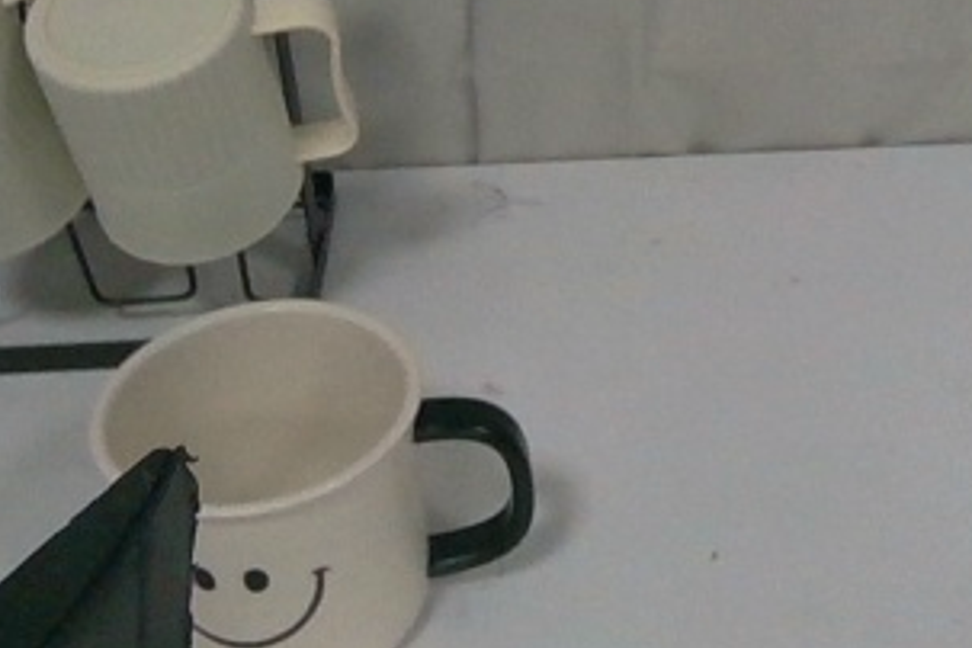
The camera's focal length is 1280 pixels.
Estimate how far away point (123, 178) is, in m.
0.445
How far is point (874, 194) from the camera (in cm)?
61.1
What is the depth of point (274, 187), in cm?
47.7
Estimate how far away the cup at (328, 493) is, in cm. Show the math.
Physical size ≈ 11.5 cm
Edges: (245, 305), (396, 645)
Apparent size = √((396 − 245)² + (645 − 305)²) = 372 px
Distance from the camera = focal length × physical size / apparent size = 1280 × 11.5 / 372 = 39.6 cm
